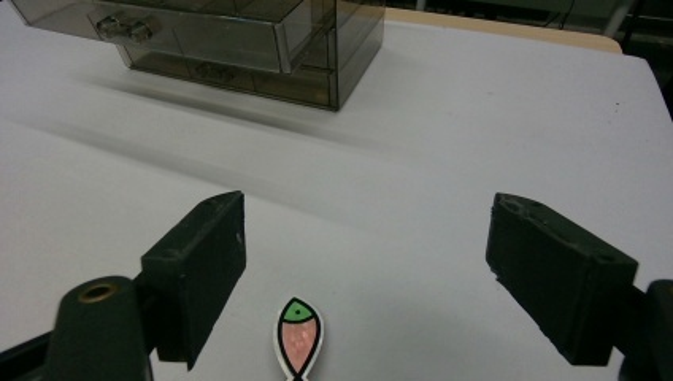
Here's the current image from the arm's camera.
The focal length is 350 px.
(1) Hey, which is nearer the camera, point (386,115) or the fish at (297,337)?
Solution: the fish at (297,337)
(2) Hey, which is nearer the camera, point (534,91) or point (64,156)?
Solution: point (64,156)
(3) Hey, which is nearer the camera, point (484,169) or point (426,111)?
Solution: point (484,169)
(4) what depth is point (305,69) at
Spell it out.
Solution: eleven inches
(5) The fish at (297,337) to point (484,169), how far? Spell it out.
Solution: seven inches
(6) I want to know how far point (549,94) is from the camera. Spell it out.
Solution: twelve inches
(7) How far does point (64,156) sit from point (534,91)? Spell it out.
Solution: sixteen inches
